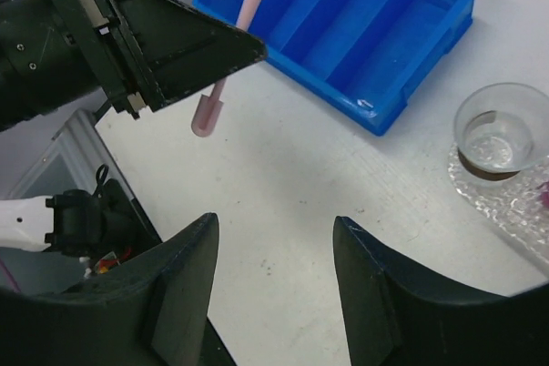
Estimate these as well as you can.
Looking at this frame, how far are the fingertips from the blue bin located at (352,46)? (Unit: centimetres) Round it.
36cm
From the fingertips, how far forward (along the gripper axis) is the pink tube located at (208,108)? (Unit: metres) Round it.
0.11m
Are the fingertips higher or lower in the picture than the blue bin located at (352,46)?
lower
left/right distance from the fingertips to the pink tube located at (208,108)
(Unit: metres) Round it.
0.05m left
